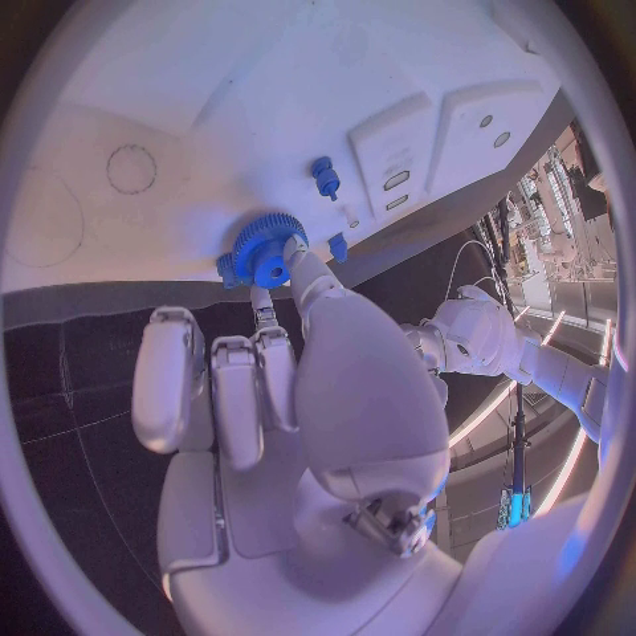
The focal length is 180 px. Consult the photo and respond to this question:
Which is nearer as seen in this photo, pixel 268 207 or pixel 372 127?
pixel 372 127

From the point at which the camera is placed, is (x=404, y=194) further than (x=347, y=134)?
Yes

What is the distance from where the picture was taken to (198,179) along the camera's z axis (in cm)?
7.0

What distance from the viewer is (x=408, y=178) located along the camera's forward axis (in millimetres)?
123

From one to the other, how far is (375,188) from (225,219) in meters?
0.12

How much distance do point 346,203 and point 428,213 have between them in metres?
0.18

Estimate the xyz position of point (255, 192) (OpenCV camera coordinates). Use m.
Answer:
(-0.036, -0.063, 0.099)

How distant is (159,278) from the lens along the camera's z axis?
0.12 meters

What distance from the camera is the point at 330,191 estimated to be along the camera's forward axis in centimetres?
9.9

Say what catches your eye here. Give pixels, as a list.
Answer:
- gear (269,251)

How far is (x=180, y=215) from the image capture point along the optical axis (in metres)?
0.08

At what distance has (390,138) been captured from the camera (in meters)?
0.08

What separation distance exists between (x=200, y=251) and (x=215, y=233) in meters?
0.02

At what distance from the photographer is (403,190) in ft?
0.45

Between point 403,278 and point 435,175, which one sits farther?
point 403,278

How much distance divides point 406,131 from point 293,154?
0.232ft

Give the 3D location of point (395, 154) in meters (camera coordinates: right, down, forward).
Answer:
(0.057, -0.089, 0.094)

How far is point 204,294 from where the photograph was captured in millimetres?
204
